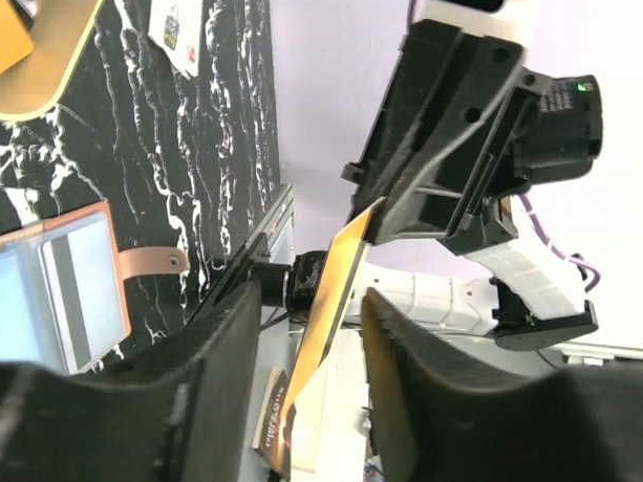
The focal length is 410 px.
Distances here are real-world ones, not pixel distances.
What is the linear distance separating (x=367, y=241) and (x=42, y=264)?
0.18 m

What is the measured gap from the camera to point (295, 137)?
76.0 cm

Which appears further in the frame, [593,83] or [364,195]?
[593,83]

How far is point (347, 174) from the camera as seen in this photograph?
246mm

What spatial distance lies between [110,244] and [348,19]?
551mm

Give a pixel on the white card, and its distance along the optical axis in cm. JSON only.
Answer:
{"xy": [179, 22], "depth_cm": 35.4}

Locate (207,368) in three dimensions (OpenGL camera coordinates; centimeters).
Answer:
(-2.1, -2.4, -7.6)

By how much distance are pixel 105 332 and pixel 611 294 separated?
0.91 m

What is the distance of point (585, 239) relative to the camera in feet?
2.52

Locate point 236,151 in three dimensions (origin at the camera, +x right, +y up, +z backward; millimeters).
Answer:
(-110, 116, -529)

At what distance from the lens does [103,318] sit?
0.893 ft

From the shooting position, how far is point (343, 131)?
29.14 inches

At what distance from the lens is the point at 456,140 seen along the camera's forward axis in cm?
18.5

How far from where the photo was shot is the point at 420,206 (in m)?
0.21

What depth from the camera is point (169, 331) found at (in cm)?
38.1

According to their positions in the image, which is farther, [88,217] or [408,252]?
[408,252]

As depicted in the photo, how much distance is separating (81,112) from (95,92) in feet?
0.07

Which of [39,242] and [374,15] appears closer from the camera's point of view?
[39,242]
